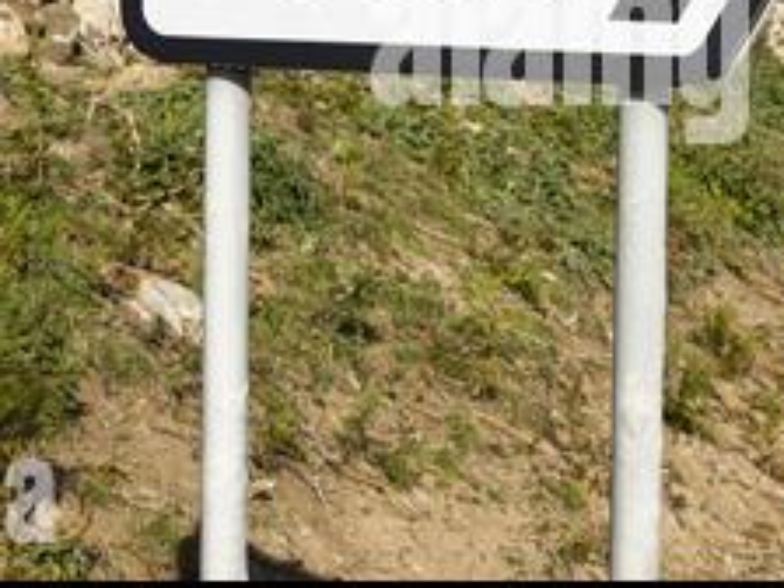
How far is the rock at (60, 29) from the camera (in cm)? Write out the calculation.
Edge pixels: (58, 3), (61, 63)
Actual span: about 36.1 cm
Span in the image = sqrt((61 - 58)^2 + (63 - 3)^2) = 60 px
Focal length: about 1640 px
Distance = focal length * actual span / span in the image = 1640 * 36.1 / 60 = 986.7 cm
